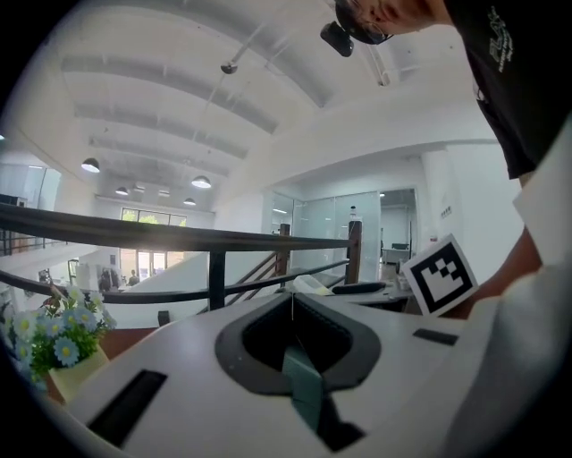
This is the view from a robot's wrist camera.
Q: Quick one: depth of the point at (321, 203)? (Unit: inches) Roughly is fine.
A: 165
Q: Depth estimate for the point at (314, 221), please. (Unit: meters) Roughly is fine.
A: 4.32
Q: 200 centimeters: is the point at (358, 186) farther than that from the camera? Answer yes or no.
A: yes
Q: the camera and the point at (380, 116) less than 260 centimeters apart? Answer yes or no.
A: yes
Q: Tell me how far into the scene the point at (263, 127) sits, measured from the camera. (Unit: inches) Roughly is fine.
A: 110
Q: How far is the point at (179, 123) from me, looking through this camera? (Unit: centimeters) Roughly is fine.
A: 239
